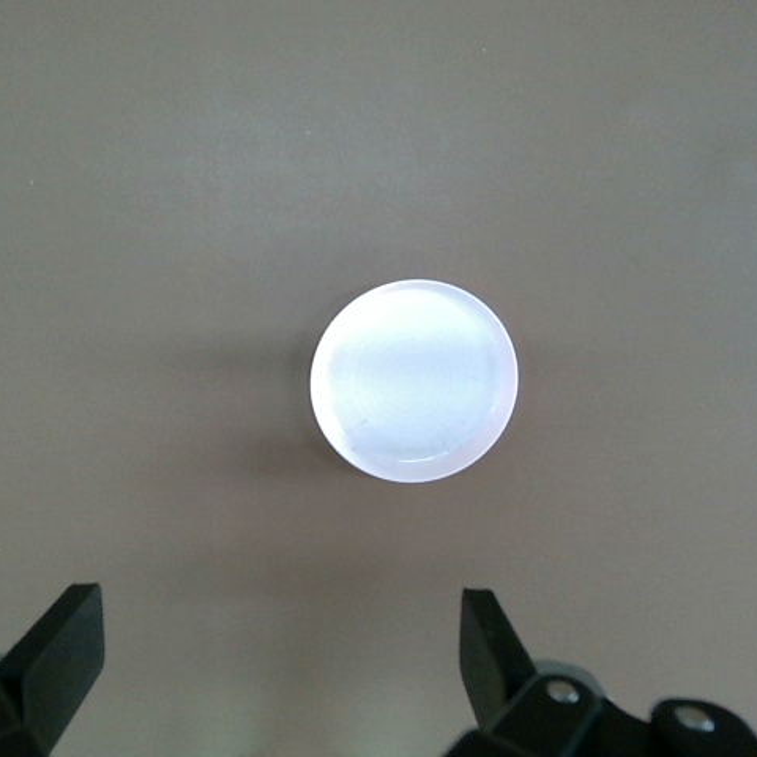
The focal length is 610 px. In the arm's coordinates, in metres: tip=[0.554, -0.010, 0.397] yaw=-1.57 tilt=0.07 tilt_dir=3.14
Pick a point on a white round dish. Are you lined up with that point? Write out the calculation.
White round dish: pixel (412, 382)
Going straight down, the gripper lands at: (310, 368)
Offset right in the image ≈ 0.092 m
Offset up in the image ≈ -0.016 m
Image right, in the arm's axes = (cos(yaw), sin(yaw)) = (cos(-1.57), sin(-1.57)) = (0.001, -1.000)
Image up, in the arm's axes = (-sin(yaw), cos(yaw)) = (1.000, 0.001)
Move = offset right × image right + offset up × image up = 0.092 × (0.001, -1.000) + (-0.016) × (1.000, 0.001) = (-0.016, -0.092) m
New position = tip + move = (0.554, -0.010) + (-0.016, -0.092) = (0.538, -0.102) m
Distance to move = √((-0.016)² + (-0.092)²) = 0.093 m
Lined up (within 0.02 m)? 0.093 ≥ 0.02, so no
